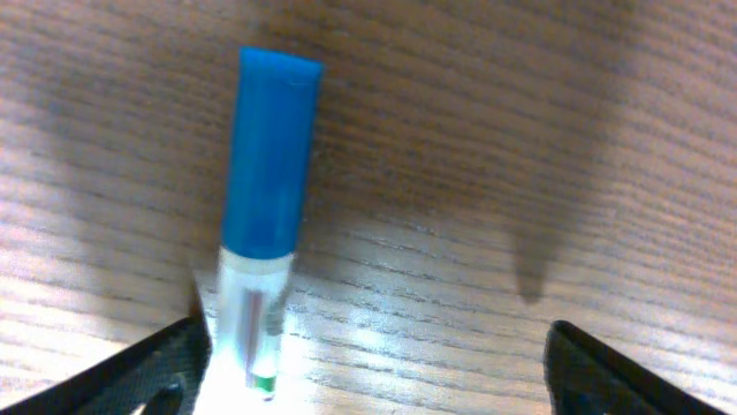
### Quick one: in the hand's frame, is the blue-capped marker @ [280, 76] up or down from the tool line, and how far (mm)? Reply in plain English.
On the wrist cam picture, the blue-capped marker is away from where the fingers aim, vertically, by 64 mm up.

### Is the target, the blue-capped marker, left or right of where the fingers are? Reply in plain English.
Relative to the gripper, the blue-capped marker is on the left.

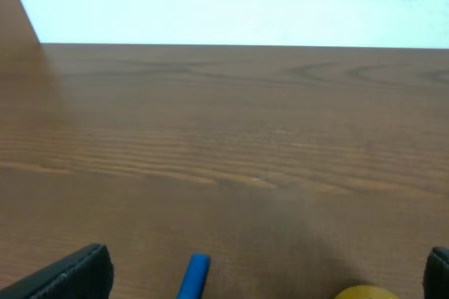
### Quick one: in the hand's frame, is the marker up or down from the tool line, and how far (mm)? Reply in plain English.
On the wrist cam picture, the marker is away from where the fingers aim, vertically, by 123 mm down.

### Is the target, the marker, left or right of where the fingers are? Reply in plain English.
Relative to the gripper, the marker is on the left.

